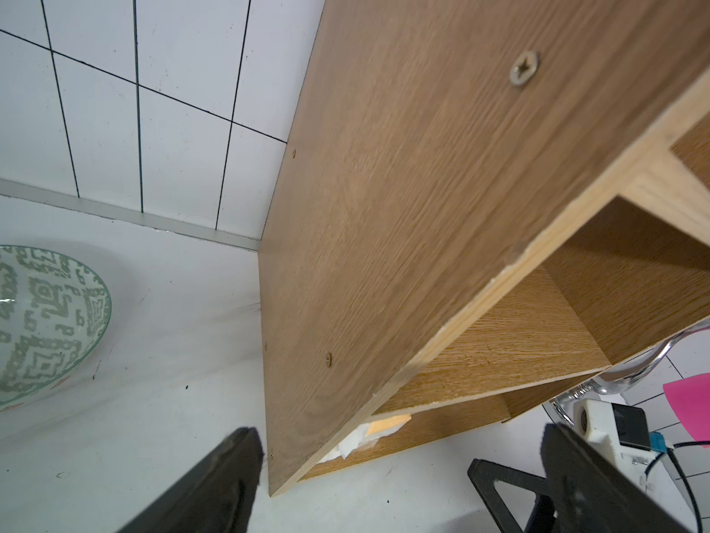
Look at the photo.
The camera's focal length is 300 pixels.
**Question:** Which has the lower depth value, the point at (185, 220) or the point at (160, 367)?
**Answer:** Going with the point at (160, 367).

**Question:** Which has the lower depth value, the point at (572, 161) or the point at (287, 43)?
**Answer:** Going with the point at (572, 161).

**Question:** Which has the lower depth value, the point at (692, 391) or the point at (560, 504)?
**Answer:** Going with the point at (560, 504).

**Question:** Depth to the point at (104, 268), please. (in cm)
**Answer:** Around 32.5 centimeters.

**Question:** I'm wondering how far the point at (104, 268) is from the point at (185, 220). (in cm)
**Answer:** ~10.7 centimeters

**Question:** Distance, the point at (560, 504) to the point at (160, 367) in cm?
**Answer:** That's roughly 31.3 centimeters.

